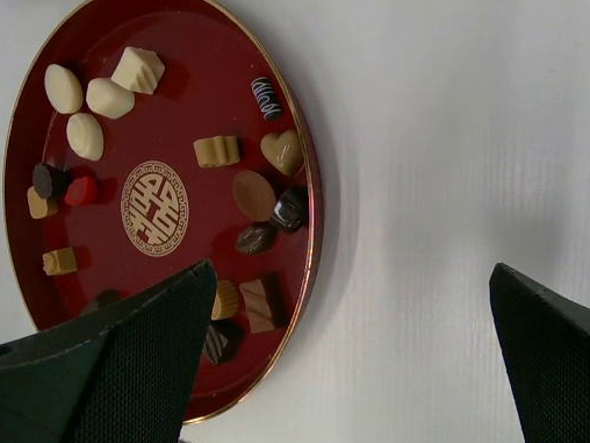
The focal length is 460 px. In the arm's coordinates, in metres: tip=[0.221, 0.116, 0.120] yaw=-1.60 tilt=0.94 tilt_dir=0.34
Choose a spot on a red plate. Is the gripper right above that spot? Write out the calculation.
Red plate: pixel (211, 56)
Spot straight below the gripper: (443, 247)
Gap right in the image: about -0.155 m
Gap up in the image: about 0.121 m
Image right, in the arm's axes = (cos(yaw), sin(yaw)) = (cos(-1.60), sin(-1.60)) = (-0.029, -1.000)
Image up, in the arm's axes = (-sin(yaw), cos(yaw)) = (1.000, -0.029)
Move = gap right * image right + gap up * image up = -0.155 * (-0.029, -1.000) + 0.121 * (1.000, -0.029) = (0.125, 0.151) m
Target = tip + move = (0.221, 0.116) + (0.125, 0.151) = (0.346, 0.267) m
Length of the move = sqrt(0.125^2 + 0.151^2) = 0.196 m
Lined up (within 0.02 m)? 0.196 >= 0.02, so no
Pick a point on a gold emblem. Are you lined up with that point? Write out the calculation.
Gold emblem: pixel (155, 212)
Spot straight below the gripper: (443, 247)
Gap right in the image: about -0.213 m
Gap up in the image: about 0.017 m
Image right, in the arm's axes = (cos(yaw), sin(yaw)) = (cos(-1.60), sin(-1.60)) = (-0.029, -1.000)
Image up, in the arm's axes = (-sin(yaw), cos(yaw)) = (1.000, -0.029)
Move = gap right * image right + gap up * image up = -0.213 * (-0.029, -1.000) + 0.017 * (1.000, -0.029) = (0.023, 0.213) m
Target = tip + move = (0.221, 0.116) + (0.023, 0.213) = (0.244, 0.329) m
Length of the move = sqrt(0.023^2 + 0.213^2) = 0.214 m
Lined up (within 0.02 m)? 0.214 >= 0.02, so no
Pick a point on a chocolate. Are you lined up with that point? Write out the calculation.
Chocolate: pixel (289, 215)
Spot straight below the gripper: (443, 247)
Gap right in the image: about -0.081 m
Gap up in the image: about 0.016 m
Image right, in the arm's axes = (cos(yaw), sin(yaw)) = (cos(-1.60), sin(-1.60)) = (-0.029, -1.000)
Image up, in the arm's axes = (-sin(yaw), cos(yaw)) = (1.000, -0.029)
Move = gap right * image right + gap up * image up = -0.081 * (-0.029, -1.000) + 0.016 * (1.000, -0.029) = (0.018, 0.081) m
Target = tip + move = (0.221, 0.116) + (0.018, 0.081) = (0.239, 0.197) m
Length of the move = sqrt(0.018^2 + 0.081^2) = 0.083 m
Lined up (within 0.02 m)? 0.083 >= 0.02, so no
